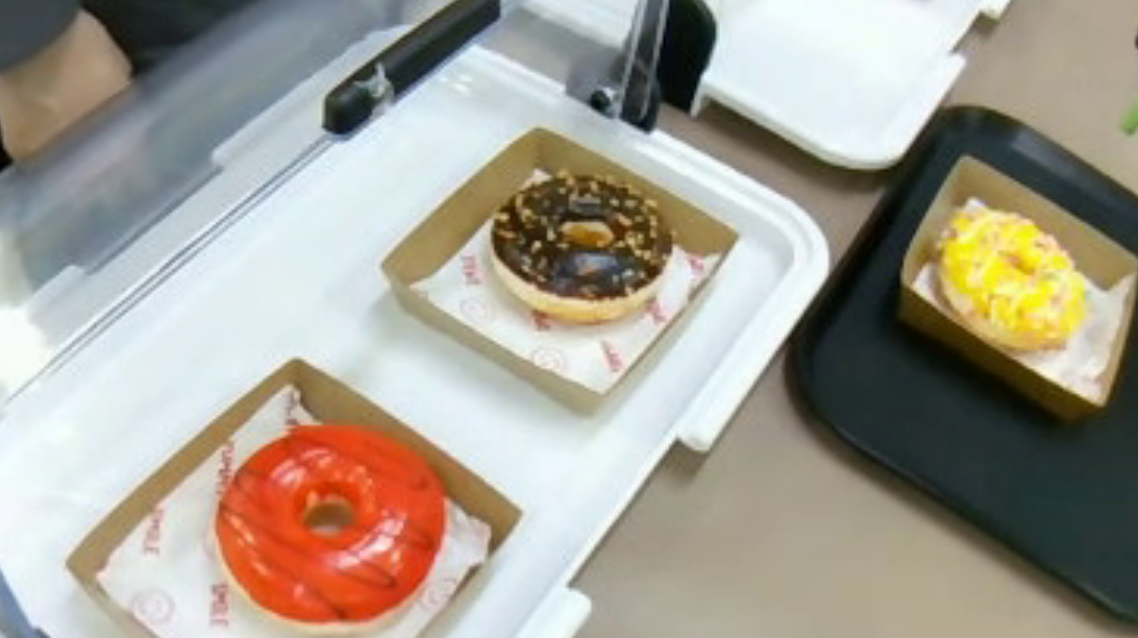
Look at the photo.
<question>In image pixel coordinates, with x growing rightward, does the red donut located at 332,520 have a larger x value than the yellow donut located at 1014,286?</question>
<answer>no</answer>
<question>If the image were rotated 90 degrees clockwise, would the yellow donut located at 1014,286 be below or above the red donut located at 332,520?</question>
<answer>below</answer>
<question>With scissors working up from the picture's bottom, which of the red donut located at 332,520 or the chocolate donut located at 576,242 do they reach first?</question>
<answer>the red donut</answer>
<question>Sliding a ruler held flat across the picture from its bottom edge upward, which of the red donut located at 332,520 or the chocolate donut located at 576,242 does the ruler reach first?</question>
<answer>the red donut</answer>
